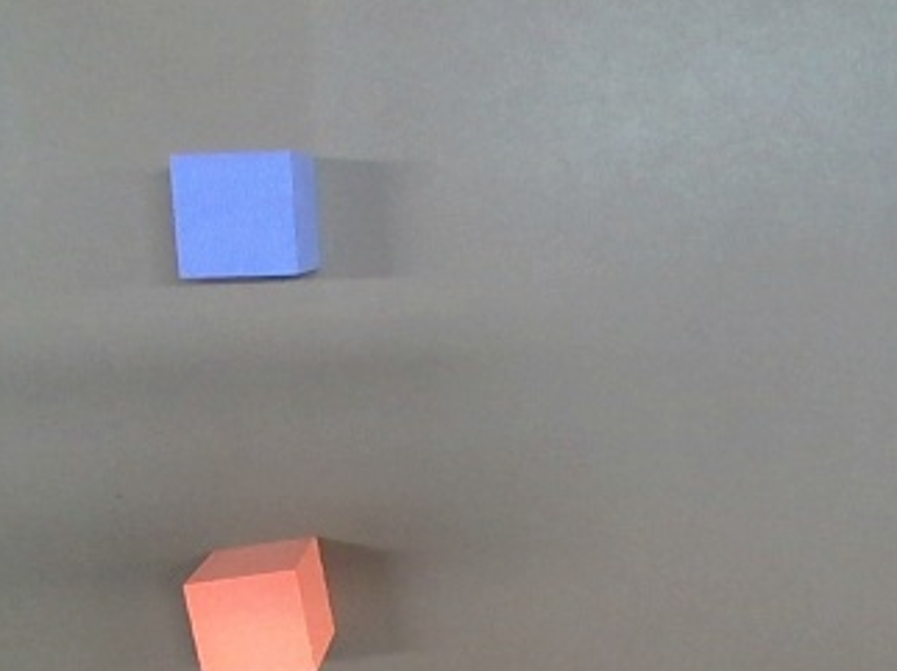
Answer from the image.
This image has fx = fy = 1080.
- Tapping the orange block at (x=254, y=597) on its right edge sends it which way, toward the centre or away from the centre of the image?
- Away from the centre
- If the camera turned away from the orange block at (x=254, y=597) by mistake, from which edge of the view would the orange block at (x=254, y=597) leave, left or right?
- Left
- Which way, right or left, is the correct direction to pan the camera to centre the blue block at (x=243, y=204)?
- Left
